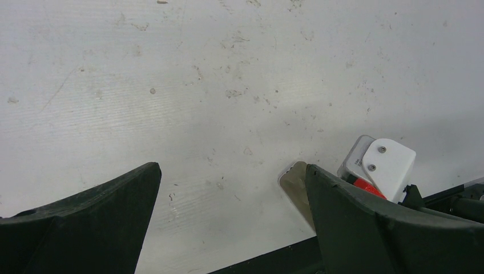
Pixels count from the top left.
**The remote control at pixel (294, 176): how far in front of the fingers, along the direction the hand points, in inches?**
About 3.8 inches.

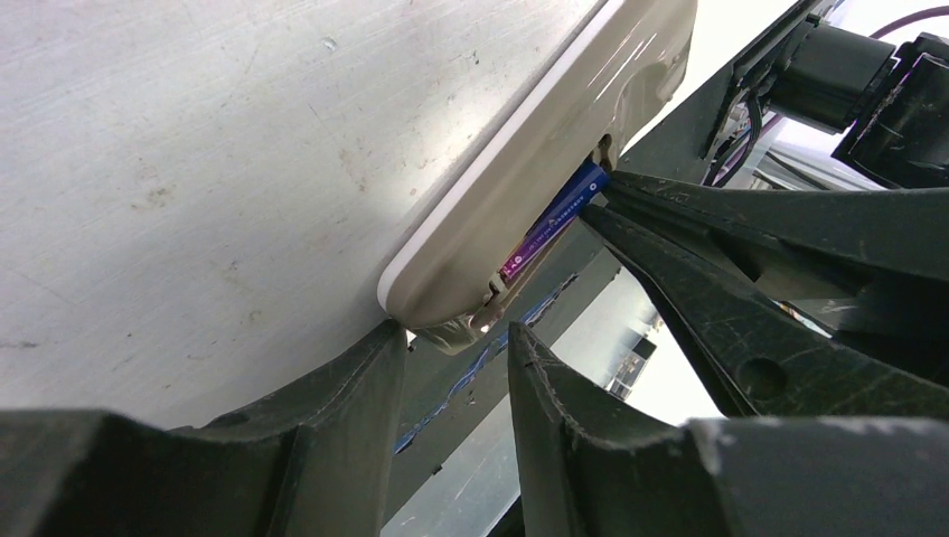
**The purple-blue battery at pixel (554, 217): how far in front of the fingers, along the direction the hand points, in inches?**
About 0.9 inches.

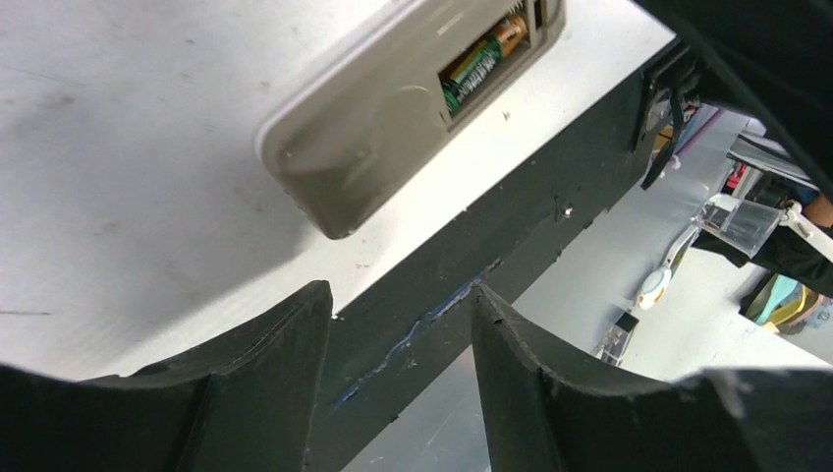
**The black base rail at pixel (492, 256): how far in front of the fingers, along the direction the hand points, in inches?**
About 3.3 inches.

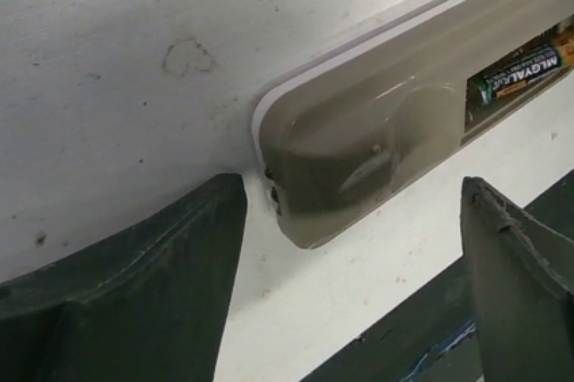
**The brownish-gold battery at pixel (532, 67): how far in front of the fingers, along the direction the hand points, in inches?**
About 1.8 inches.

